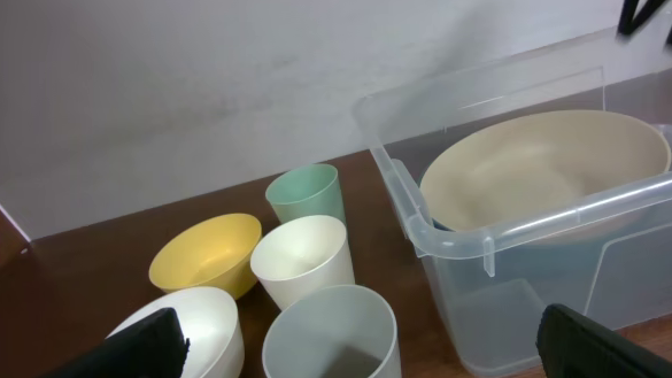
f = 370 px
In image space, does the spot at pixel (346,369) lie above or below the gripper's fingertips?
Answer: below
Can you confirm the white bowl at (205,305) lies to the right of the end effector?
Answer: no
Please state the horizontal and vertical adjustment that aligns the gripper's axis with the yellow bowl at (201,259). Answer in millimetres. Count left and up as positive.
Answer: (+190, -183)
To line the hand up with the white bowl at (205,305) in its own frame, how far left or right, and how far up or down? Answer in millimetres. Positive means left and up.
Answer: (+141, -158)
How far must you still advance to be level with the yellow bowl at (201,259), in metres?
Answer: 0.282
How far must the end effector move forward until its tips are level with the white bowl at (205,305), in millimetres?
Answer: 179
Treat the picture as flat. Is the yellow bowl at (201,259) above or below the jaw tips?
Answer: above
